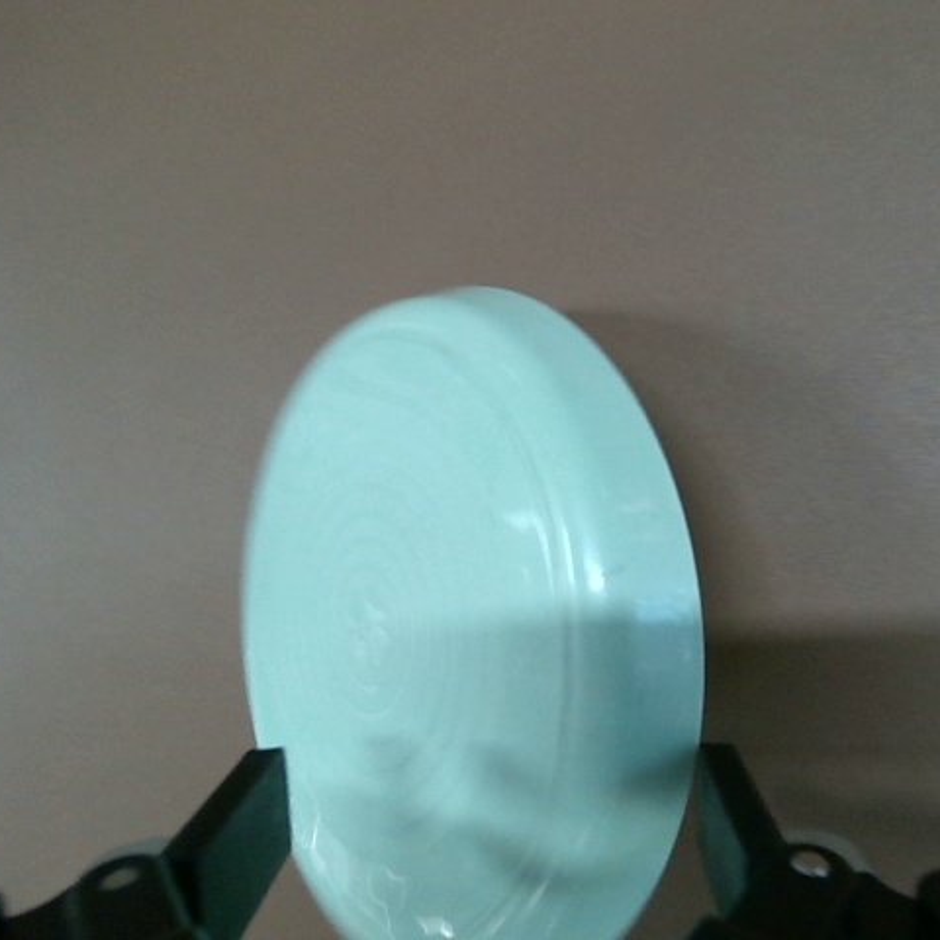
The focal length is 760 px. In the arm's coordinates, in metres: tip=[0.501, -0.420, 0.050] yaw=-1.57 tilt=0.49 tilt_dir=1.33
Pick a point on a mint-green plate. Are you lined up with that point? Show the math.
Mint-green plate: pixel (472, 615)
Spot straight below the gripper: (502, 760)
Error right in the image ≈ -0.008 m
Error up in the image ≈ 0.031 m
Image right, in the arm's axes = (cos(yaw), sin(yaw)) = (cos(-1.57), sin(-1.57)) = (0.001, -1.000)
Image up, in the arm's axes = (-sin(yaw), cos(yaw)) = (1.000, 0.001)
Move = error right × image right + error up × image up = -0.008 × (0.001, -1.000) + 0.031 × (1.000, 0.001) = (0.031, 0.008) m
Target = tip + move = (0.501, -0.420) + (0.031, 0.008) = (0.532, -0.412) m
Length of the move = √(0.031² + 0.008²) = 0.032 m
Lined up (within 0.02 m)? 0.032 ≥ 0.02, so no
